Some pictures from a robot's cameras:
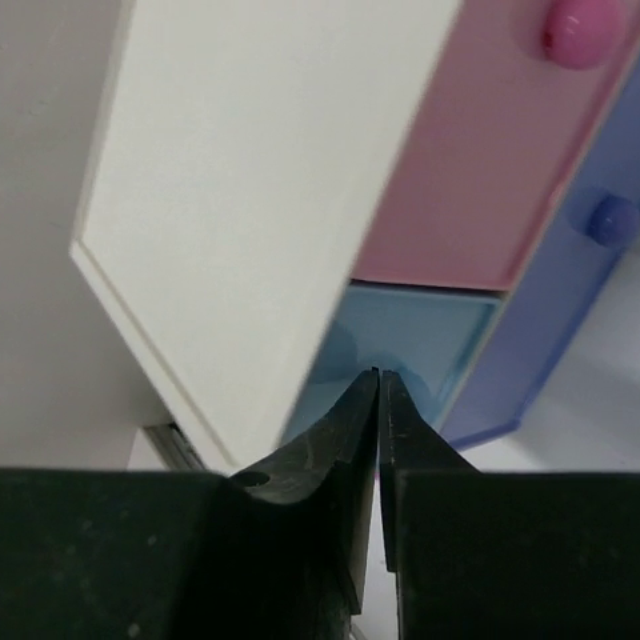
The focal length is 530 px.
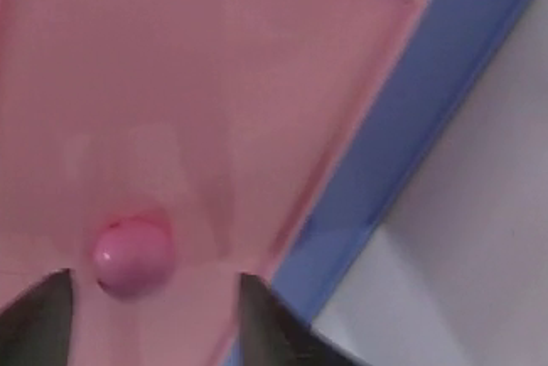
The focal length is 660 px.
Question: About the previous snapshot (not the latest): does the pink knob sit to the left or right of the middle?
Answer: Right.

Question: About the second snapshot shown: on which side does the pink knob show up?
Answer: Left.

